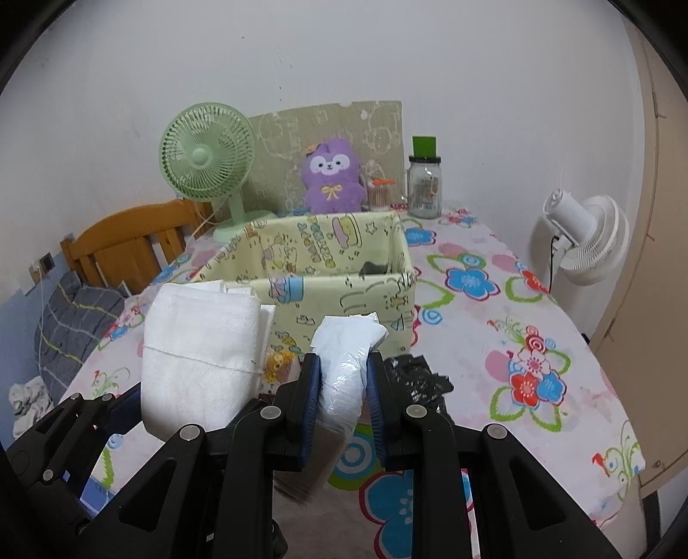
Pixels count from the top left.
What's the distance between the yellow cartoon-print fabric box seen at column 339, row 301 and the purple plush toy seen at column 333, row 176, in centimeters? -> Around 42.8 centimeters
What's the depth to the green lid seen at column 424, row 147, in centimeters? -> Around 46.9 centimeters
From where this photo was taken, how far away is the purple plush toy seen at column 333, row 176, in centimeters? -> Around 53.7 centimeters
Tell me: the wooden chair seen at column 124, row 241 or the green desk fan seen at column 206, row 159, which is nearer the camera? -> The green desk fan
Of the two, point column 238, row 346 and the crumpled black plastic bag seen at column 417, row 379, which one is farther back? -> The crumpled black plastic bag seen at column 417, row 379
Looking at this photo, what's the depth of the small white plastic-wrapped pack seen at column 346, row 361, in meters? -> Around 0.114 meters
